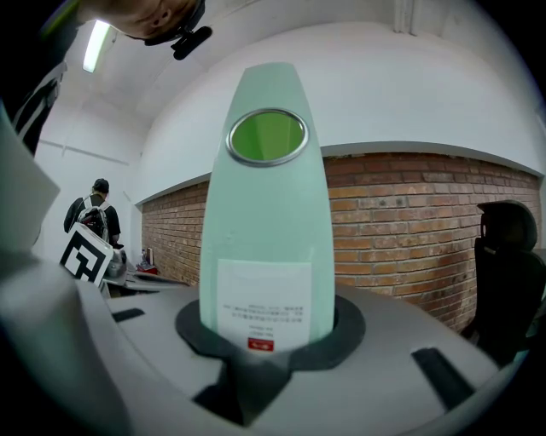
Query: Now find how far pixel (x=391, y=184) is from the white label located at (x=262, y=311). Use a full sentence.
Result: As the crow flies, the white label located at (x=262, y=311) to pixel (x=391, y=184) is 701 mm.
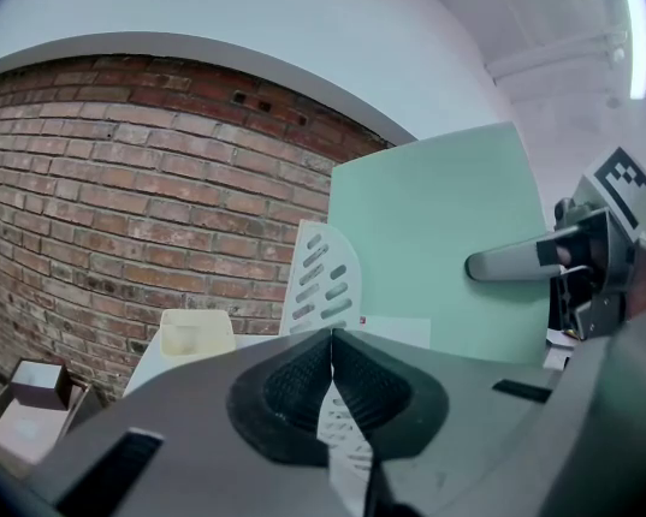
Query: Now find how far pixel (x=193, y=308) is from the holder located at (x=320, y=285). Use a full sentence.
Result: As the crow flies, the holder located at (x=320, y=285) to pixel (x=193, y=308) is 433 mm.
